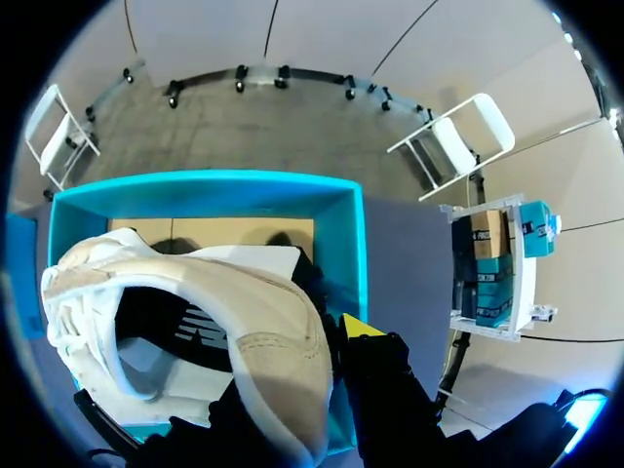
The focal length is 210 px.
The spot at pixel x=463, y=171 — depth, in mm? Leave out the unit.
998

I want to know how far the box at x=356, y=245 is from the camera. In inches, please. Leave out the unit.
6.7

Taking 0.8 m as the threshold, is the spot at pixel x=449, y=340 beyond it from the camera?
Yes

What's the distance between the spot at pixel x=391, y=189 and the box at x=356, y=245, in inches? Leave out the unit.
50.4

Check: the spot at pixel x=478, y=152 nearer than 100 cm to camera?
No

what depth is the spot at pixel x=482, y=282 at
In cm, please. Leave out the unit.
97.8

